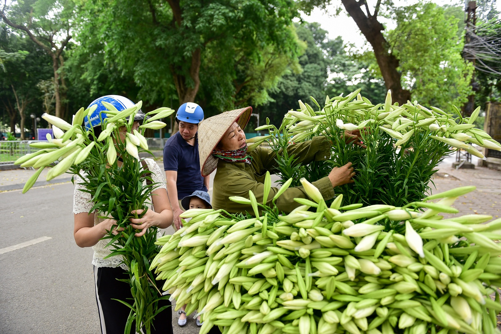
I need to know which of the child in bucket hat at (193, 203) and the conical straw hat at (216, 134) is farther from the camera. the child in bucket hat
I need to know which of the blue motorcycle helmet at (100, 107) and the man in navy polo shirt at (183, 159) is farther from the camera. the man in navy polo shirt
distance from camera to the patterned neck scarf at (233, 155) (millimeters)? 1882 mm
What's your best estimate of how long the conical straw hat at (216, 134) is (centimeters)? 39.4 cm
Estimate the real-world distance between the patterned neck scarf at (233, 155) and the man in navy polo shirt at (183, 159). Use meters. 1.332 m
